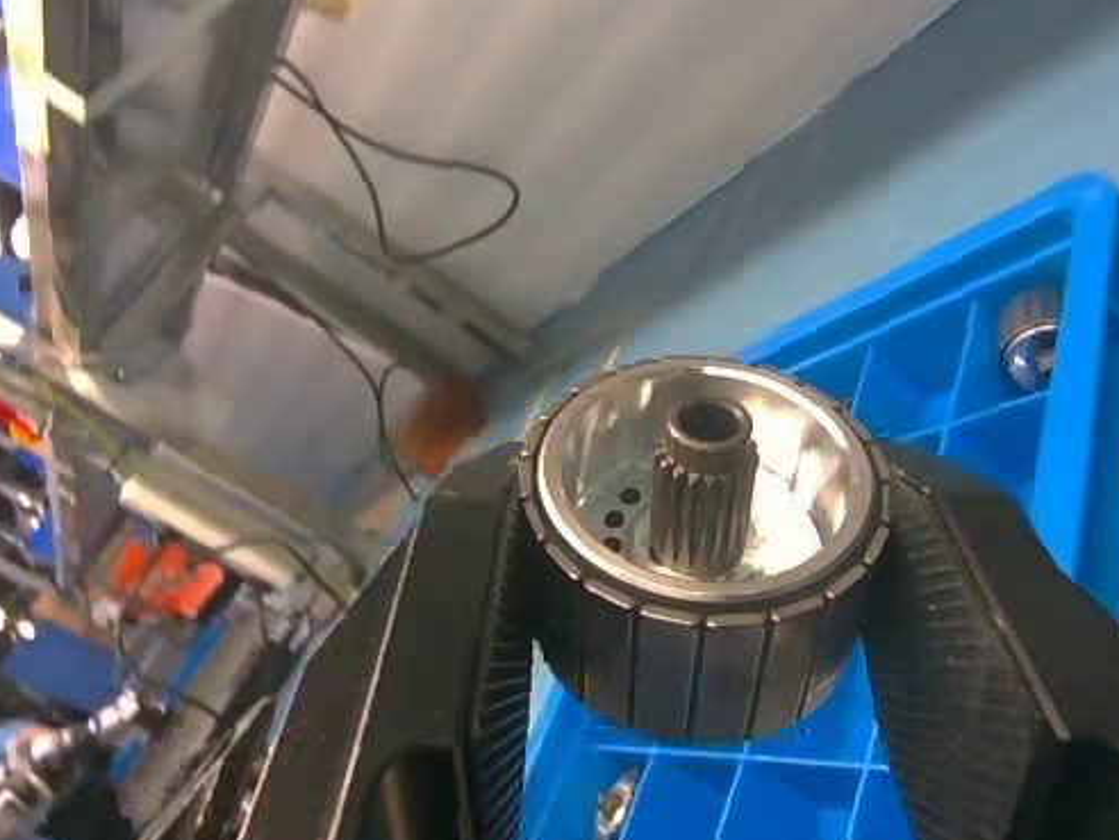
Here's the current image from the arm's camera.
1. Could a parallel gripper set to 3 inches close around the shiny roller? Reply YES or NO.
YES
